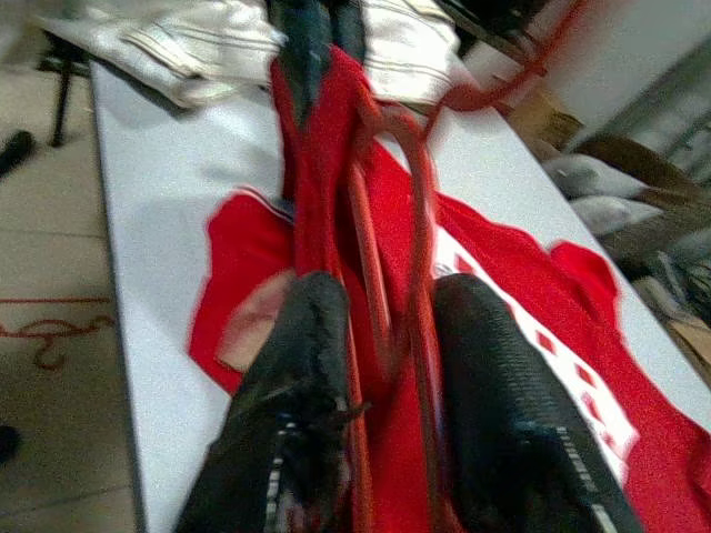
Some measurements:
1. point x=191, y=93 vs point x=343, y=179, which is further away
Point x=191, y=93
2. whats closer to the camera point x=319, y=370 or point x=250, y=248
Point x=319, y=370
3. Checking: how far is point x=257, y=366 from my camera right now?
Roughly 70mm
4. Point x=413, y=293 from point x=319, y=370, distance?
Roughly 26mm
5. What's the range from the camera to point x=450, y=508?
Roughly 63mm
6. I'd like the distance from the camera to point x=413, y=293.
Roughly 83mm
